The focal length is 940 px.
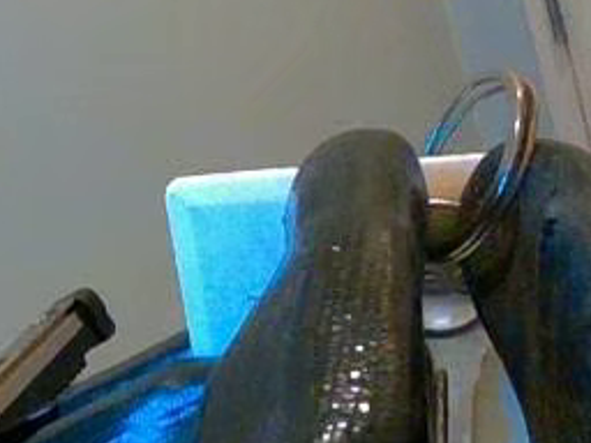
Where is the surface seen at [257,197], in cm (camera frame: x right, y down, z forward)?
(-0.5, -0.3, 12.7)

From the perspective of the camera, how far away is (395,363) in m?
0.06

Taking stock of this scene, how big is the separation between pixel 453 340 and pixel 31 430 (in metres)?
0.09

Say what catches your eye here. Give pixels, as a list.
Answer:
- key ring (485, 144)

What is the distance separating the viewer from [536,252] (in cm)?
7.8

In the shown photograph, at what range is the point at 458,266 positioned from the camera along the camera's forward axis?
0.09 metres

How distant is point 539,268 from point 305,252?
2.0 cm

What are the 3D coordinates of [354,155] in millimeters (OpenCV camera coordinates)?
(6, -6, 87)

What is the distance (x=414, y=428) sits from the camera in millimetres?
61

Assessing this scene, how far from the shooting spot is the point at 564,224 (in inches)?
3.02

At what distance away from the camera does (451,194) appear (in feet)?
0.31

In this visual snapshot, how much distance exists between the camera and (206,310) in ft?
0.46

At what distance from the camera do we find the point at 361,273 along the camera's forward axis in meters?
0.07
